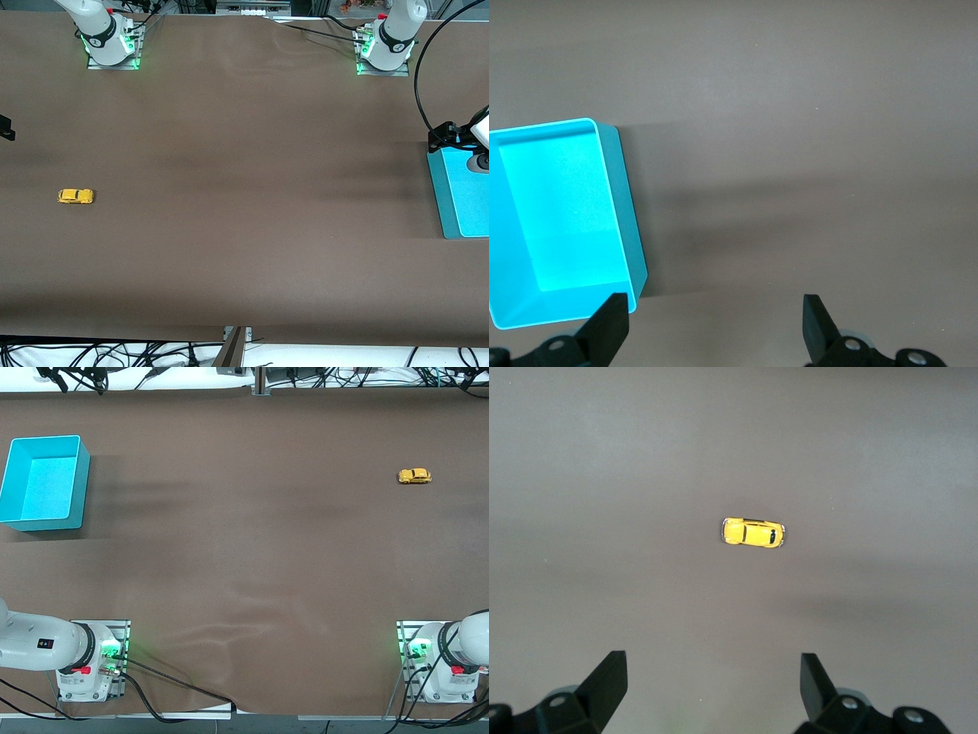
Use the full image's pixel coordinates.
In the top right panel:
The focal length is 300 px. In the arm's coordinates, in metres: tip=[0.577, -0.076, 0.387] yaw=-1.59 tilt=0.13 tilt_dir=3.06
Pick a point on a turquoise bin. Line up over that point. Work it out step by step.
Turquoise bin: at (630, 229)
Spot straight below the gripper: (732, 174)
Gap right in the picture ~ -0.180 m
Gap up in the picture ~ -0.086 m
Picture right, in the arm's axes = (cos(yaw), sin(yaw)) = (cos(-1.59), sin(-1.59)) = (-0.019, -1.000)
Picture up, in the arm's axes = (-sin(yaw), cos(yaw)) = (1.000, -0.019)
Move = gap right * picture right + gap up * picture up = -0.180 * (-0.019, -1.000) + (-0.086) * (1.000, -0.019) = (-0.083, 0.182) m
Target = tip + move = (0.577, -0.076) + (-0.083, 0.182) = (0.494, 0.106) m
Distance to move = sqrt((-0.083)**2 + 0.182**2) = 0.200 m
Lined up before the move (within 0.02 m)? 0.200 >= 0.02, so no
